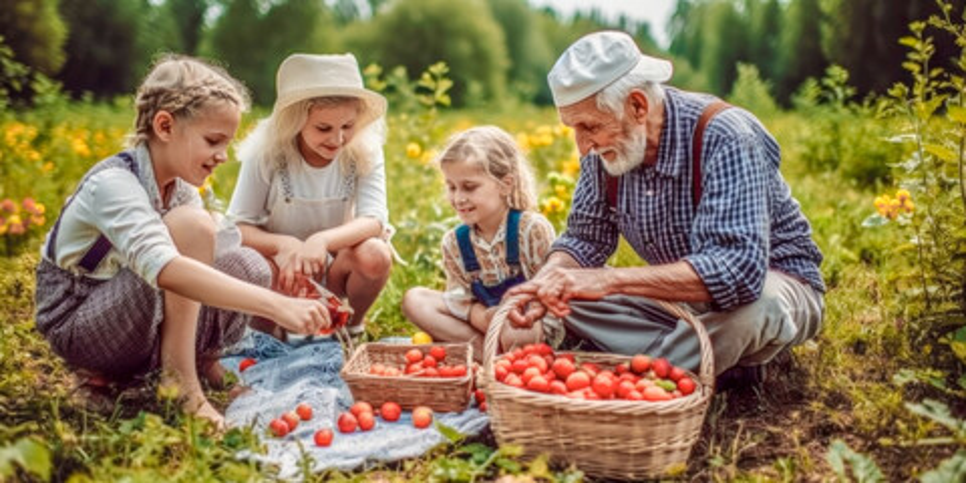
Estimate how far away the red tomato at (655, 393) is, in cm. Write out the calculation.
Edges: (642, 398), (672, 396)
Physical size ≈ 8.2 cm
Size in pixels = √((672 - 642)² + (398 - 396)²) = 30 px
Focal length ≈ 870 px
Distance = focal length · physical size / size in pixels = 870 · 8.2 / 30 = 237.8 cm
